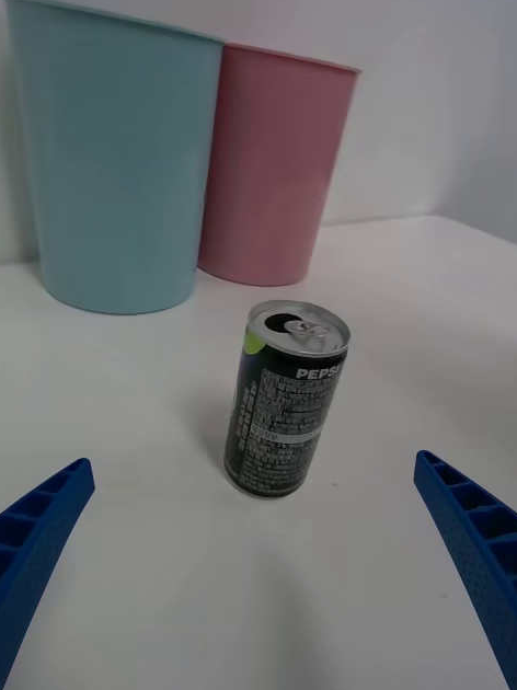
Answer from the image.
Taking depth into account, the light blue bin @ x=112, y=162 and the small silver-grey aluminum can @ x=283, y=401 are 0.234 meters apart.
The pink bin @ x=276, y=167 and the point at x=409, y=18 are 0.398 meters apart.
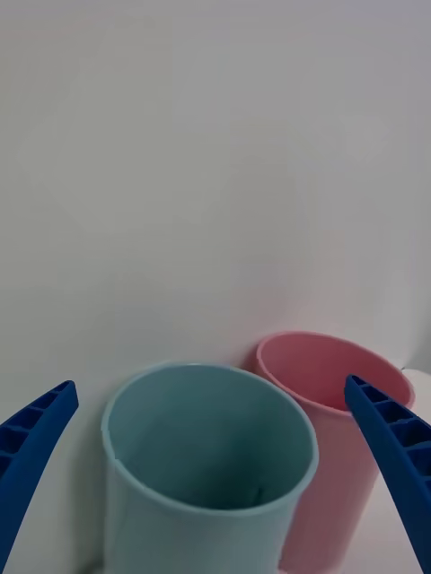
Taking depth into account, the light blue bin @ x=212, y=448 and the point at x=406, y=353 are 0.645 meters apart.
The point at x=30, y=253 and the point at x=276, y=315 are 0.283 meters apart.
